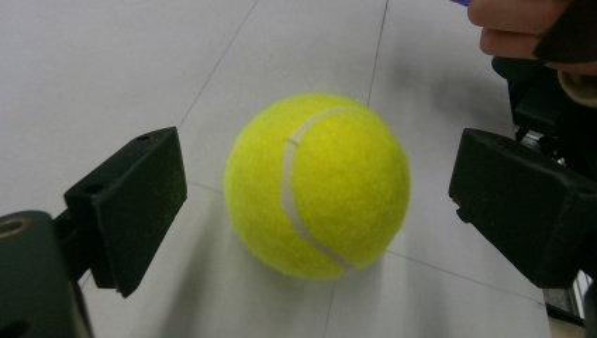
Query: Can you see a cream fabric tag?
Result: no
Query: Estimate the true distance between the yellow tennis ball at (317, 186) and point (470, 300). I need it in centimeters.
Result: 11.4 centimetres
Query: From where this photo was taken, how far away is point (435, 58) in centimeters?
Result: 23.5 centimetres
